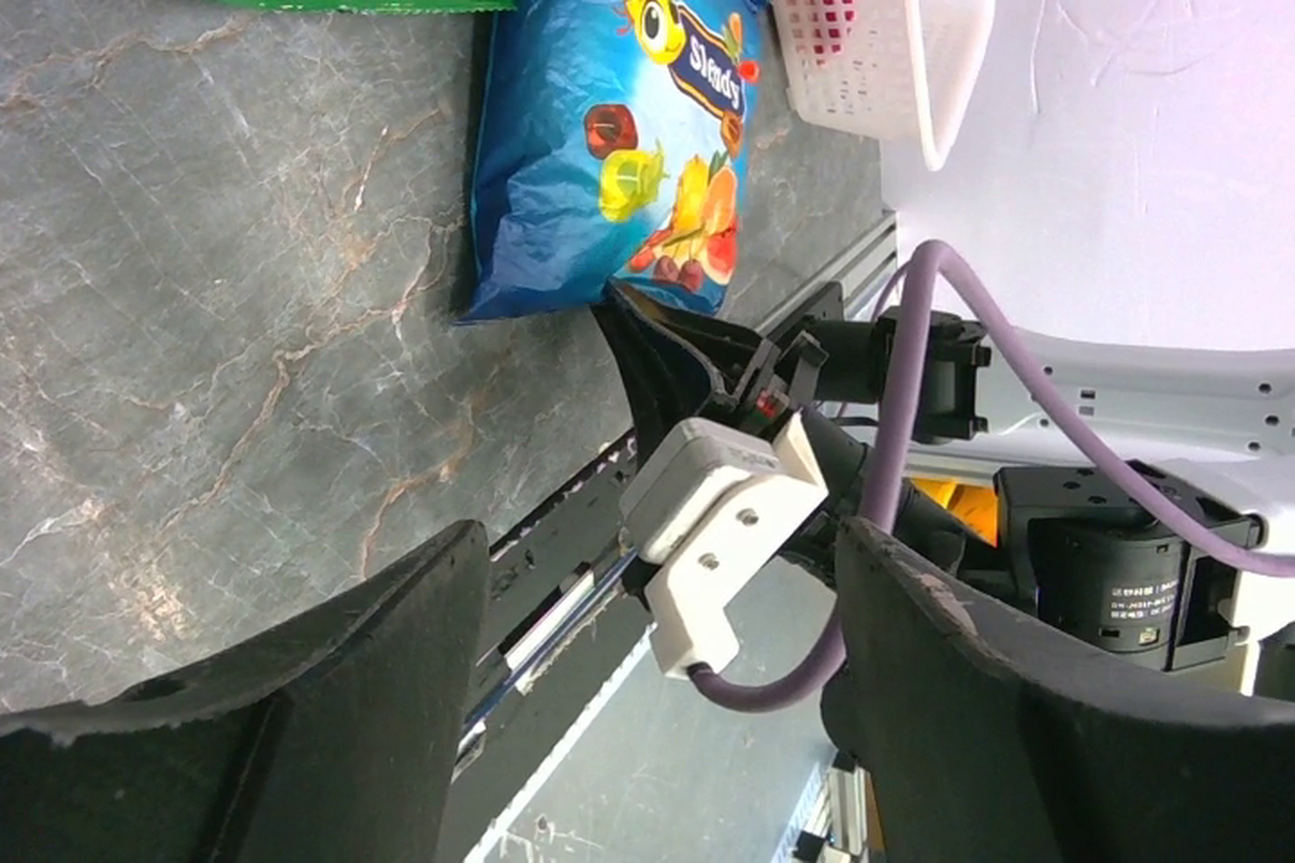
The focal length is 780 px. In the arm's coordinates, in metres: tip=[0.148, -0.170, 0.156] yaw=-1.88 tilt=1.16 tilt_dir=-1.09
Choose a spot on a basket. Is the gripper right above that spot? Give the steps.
Basket: at (882, 54)
Going straight down, the gripper lands at: (217, 452)
Gap right in the image ~ 0.383 m
Gap up in the image ~ 0.193 m
Image right, in the arm's axes = (cos(yaw), sin(yaw)) = (cos(-1.88), sin(-1.88)) = (-0.304, -0.953)
Image up, in the arm's axes = (-sin(yaw), cos(yaw)) = (0.953, -0.304)
Move = gap right * image right + gap up * image up = 0.383 * (-0.304, -0.953) + 0.193 * (0.953, -0.304) = (0.067, -0.424) m
Target = tip + move = (0.148, -0.170) + (0.067, -0.424) = (0.215, -0.594) m
Distance to move = sqrt(0.067**2 + (-0.424)**2) = 0.429 m
Lined up (within 0.02 m)? 0.429 >= 0.02, so no
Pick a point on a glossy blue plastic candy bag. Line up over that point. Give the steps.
Glossy blue plastic candy bag: at (621, 76)
Going straight down, the gripper lands at: (217, 452)
Gap right in the image ~ 0.149 m
Gap up in the image ~ 0.132 m
Image right, in the arm's axes = (cos(yaw), sin(yaw)) = (cos(-1.88), sin(-1.88)) = (-0.304, -0.953)
Image up, in the arm's axes = (-sin(yaw), cos(yaw)) = (0.953, -0.304)
Move = gap right * image right + gap up * image up = 0.149 * (-0.304, -0.953) + 0.132 * (0.953, -0.304) = (0.080, -0.182) m
Target = tip + move = (0.148, -0.170) + (0.080, -0.182) = (0.228, -0.352) m
Distance to move = sqrt(0.080**2 + (-0.182)**2) = 0.199 m
Lined up to begin with (within 0.02 m)? 0.199 >= 0.02, so no
